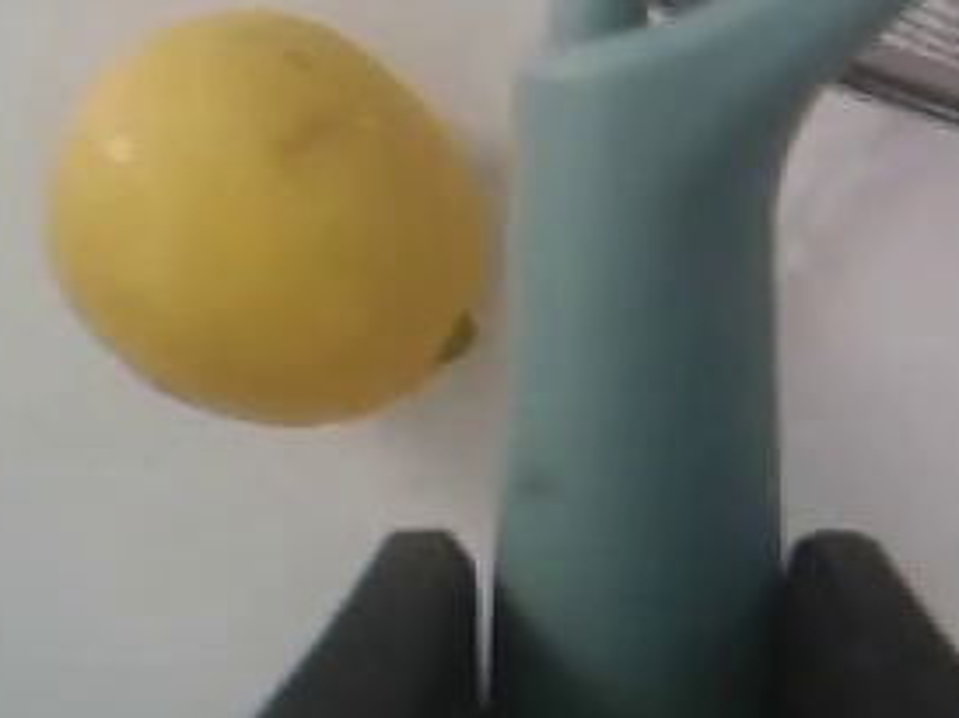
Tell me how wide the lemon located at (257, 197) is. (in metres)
About 0.063 m
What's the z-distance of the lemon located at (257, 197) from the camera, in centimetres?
About 23.5 cm
